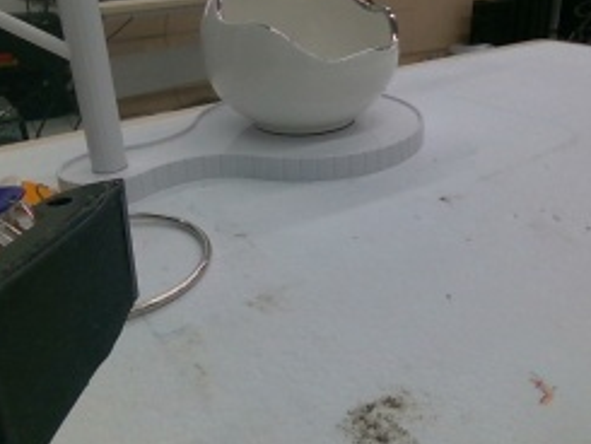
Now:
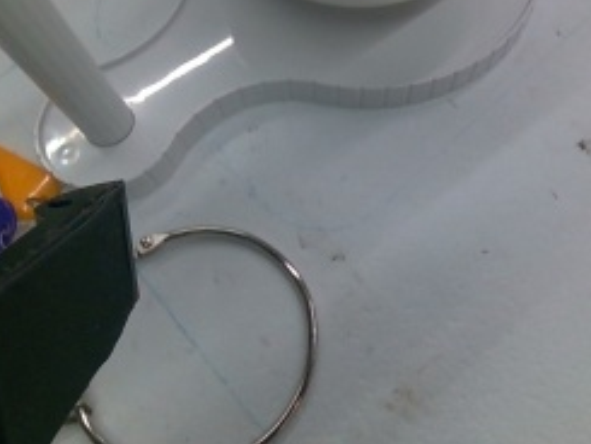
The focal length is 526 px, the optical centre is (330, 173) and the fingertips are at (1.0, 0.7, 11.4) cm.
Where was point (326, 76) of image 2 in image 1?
[262, 153]
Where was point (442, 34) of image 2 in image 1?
[348, 144]
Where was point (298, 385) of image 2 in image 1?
[184, 282]
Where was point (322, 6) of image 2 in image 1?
[274, 134]
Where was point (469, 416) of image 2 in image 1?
[317, 313]
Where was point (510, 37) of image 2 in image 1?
[392, 146]
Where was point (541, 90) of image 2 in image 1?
[417, 179]
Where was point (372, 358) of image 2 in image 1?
[247, 280]
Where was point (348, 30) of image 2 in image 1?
[287, 141]
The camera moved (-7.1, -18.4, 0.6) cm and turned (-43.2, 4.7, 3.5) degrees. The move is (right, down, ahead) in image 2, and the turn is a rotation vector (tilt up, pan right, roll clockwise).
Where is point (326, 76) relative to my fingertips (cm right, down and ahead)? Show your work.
Same point in image 1: (262, 153)
Lens distortion: small
Without the rotation = (262, 153) rotated by (43.2, -4.7, -3.5) degrees = (159, -356)
Shift in y = -356 - 76 = -432 px
Pixels from centre = -356 - 173 = -529 px
Depth = (focal length * move down - pixels from centre * move ahead) / shift = (526 * (-18.4) - (-529) * 0.6) / (-432) = (-9678.4 - (-317.4)) / (-432) = -9361 / (-432) = 21.7 cm
Right of the camera = (x - centre x) * depth / focal length = (326 - 330) * 21.7 / 526 = -0.2 cm
Down from the camera = (y - centre y) * depth / focal length = (76 - 173) * 21.7 / 526 = -4.0 cm
From the fingertips = (right, down, depth) - fingertips = (-0.2, -4.0, 21.7) - (1.0, 0.7, 11.4) = (-1.2, -4.7, 10.3) cm
Would closing now pinch that exact spot? no
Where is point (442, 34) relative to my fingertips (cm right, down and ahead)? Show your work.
Same point in image 1: (348, 144)
Lens distortion: small
Without the rotation = (348, 144) rotated by (43.2, -4.7, -3.5) degrees = (281, -379)
Shift in y = -379 - 34 = -413 px
Pixels from centre = -379 - 173 = -552 px
Depth = (focal length * move down - pixels from centre * move ahead) / shift = (526 * (-18.4) - (-552) * 0.6) / (-413) = (-9678.4 - (-331.2)) / (-413) = -9347.2 / (-413) = 22.6 cm
Right of the camera = (x - centre x) * depth / focal length = (442 - 330) * 22.6 / 526 = 4.8 cm
Down from the camera = (y - centre y) * depth / focal length = (34 - 173) * 22.6 / 526 = -6.0 cm
From the fingertips = (right, down, depth) - fingertips = (4.8, -6.0, 22.6) - (1.0, 0.7, 11.4) = (3.8, -6.7, 11.2) cm
Would closing now pinch that exact spot? no
